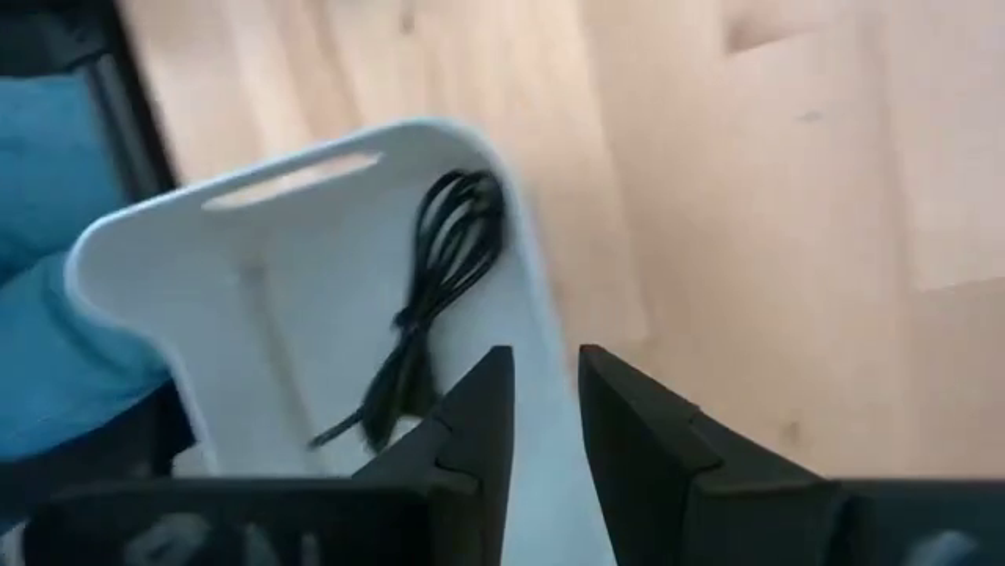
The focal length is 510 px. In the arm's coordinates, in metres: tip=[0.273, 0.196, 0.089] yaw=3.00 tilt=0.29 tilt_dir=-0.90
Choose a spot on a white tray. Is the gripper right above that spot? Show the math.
White tray: at (267, 283)
Where the gripper would land: (578, 291)
Offset right in the picture ≈ -0.134 m
Offset up in the picture ≈ -0.001 m
Picture right, in the arm's axes = (cos(yaw), sin(yaw)) = (cos(3.00), sin(3.00)) = (-0.990, 0.141)
Picture up, in the arm's axes = (-sin(yaw), cos(yaw)) = (-0.141, -0.990)
Move = offset right × picture right + offset up × picture up = -0.134 × (-0.990, 0.141) + (-0.001) × (-0.141, -0.990) = (0.133, -0.018) m
Goal = tip + move = (0.273, 0.196) + (0.133, -0.018) = (0.406, 0.178) m
Length of the move = √(0.133² + (-0.018)²) = 0.134 m
Lined up (within 0.02 m)? 0.134 ≥ 0.02, so no
